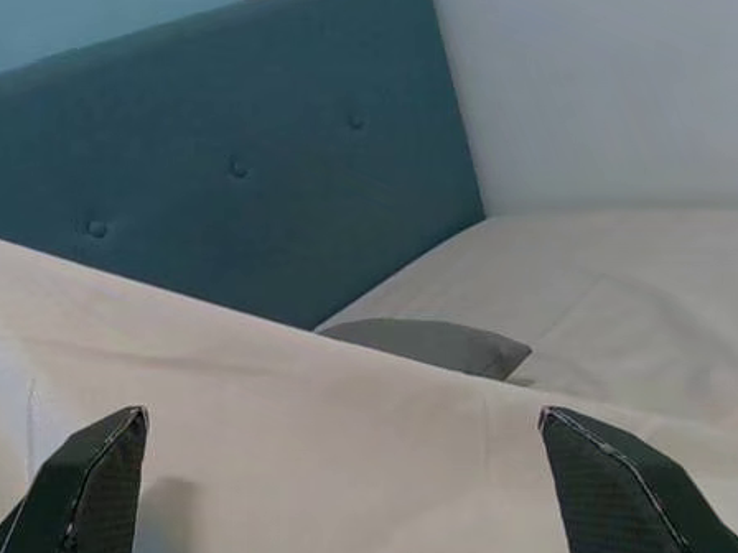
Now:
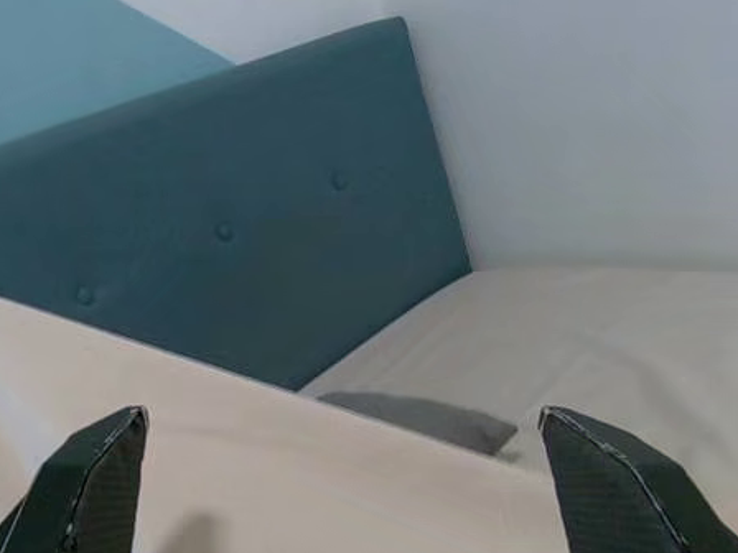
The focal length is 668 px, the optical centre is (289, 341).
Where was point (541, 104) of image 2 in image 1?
[560, 37]
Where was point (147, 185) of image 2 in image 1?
[160, 117]
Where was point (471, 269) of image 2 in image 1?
[486, 214]
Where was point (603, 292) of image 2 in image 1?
[620, 229]
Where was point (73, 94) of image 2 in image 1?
[85, 24]
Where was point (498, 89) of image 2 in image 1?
[517, 23]
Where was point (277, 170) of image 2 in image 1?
[291, 105]
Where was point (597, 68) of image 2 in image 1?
out of view
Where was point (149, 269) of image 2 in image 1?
[162, 202]
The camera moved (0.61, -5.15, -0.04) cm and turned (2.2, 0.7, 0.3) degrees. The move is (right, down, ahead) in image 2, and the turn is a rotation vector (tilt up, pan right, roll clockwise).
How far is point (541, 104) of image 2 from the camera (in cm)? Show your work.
Match in image 1: (560, 37)
Lens distortion: small
Corrected for the turn = (560, 37) rotated by (-2.2, -0.7, -0.3) degrees = (545, 67)
Shift in y = 67 − 104 = -37 px
Pixels from centre = 67 − 341 = -274 px
Depth = (focal length × move down − pixels from centre × move ahead) / shift = (668 × (-5.15) − (-274) × (-0.04)) / (-37) = (-3440.2 − 10.96) / (-37) = -3451.16 / (-37) = 93.3 cm
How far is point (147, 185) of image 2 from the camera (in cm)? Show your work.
Match in image 1: (160, 117)
Lens distortion: small
Corrected for the turn = (160, 117) rotated by (-2.2, -0.7, -0.3) degrees = (152, 145)
Shift in y = 145 − 185 = -40 px
Pixels from centre = 145 − 341 = -196 px
Depth = (focal length × move down − pixels from centre × move ahead) / shift = (668 × (-5.15) − (-196) × (-0.04)) / (-40) = (-3440.2 − 7.84) / (-40) = -3448.04 / (-40) = 86.2 cm
